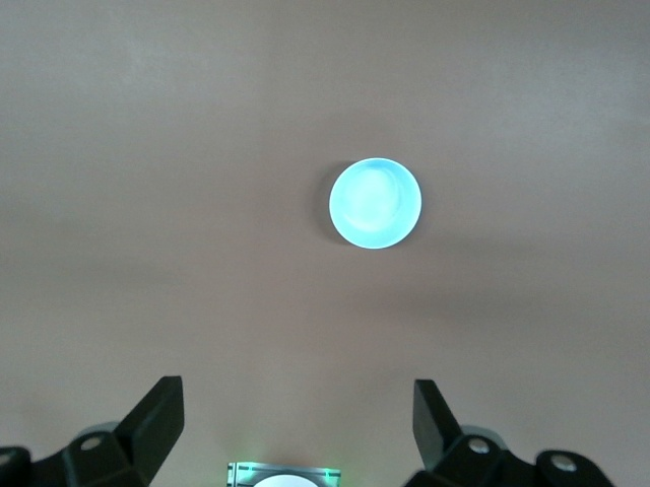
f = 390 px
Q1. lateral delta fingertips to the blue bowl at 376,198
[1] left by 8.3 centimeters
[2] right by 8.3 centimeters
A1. [2]

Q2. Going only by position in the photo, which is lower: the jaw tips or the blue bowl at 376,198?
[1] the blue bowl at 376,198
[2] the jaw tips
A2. [2]

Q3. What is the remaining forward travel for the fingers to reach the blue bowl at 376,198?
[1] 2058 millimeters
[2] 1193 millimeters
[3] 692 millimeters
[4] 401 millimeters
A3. [4]

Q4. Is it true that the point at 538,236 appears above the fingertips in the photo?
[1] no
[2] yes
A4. [2]

